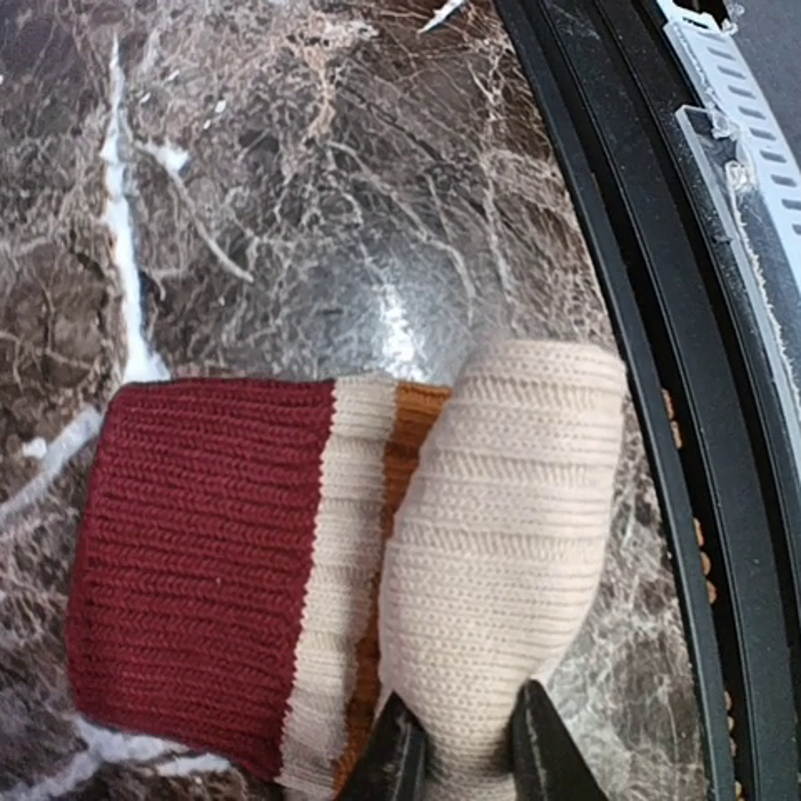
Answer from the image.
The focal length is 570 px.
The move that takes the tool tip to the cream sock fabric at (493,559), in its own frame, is 0.4 cm to the right, 2.9 cm up and 0.5 cm forward.
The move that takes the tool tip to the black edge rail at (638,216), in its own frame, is 5.1 cm to the right, 7.1 cm up and 10.2 cm forward.
